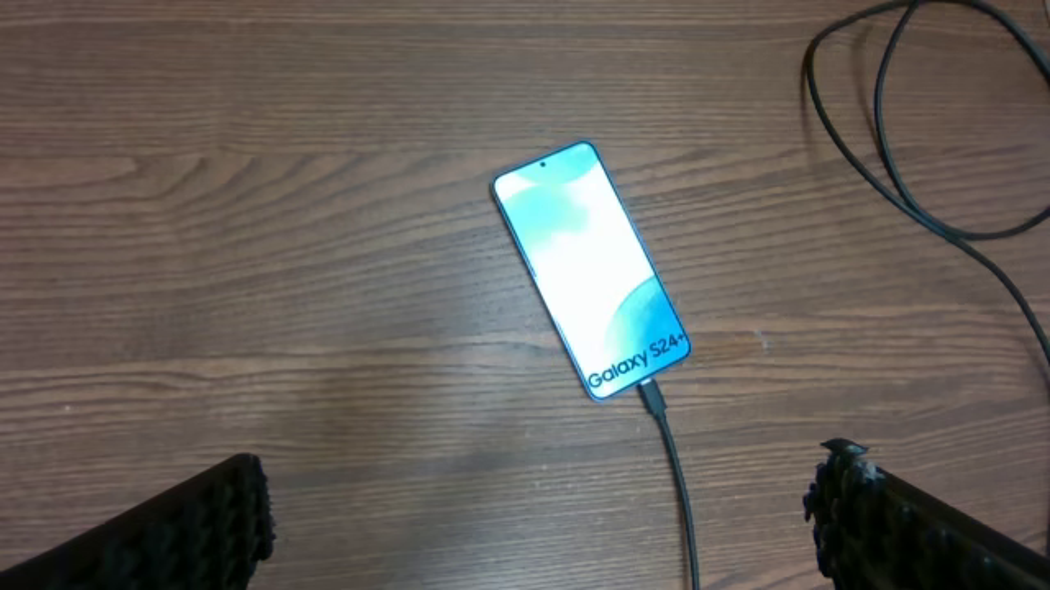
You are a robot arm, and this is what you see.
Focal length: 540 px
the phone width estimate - 0.075 meters
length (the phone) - 0.156 meters
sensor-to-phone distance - 0.343 meters
